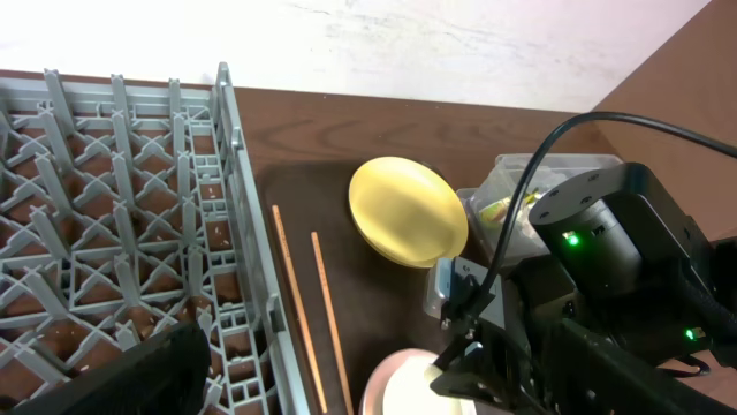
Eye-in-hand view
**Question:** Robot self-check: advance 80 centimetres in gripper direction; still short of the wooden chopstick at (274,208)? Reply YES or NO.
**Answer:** NO

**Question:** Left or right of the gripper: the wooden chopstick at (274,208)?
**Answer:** left

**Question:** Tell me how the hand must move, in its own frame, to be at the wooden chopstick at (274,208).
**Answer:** left by 12.0 centimetres, down by 13.2 centimetres, forward by 34.5 centimetres

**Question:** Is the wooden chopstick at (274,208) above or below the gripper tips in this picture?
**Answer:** above

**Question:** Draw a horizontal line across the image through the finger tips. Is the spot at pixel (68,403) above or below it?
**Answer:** below

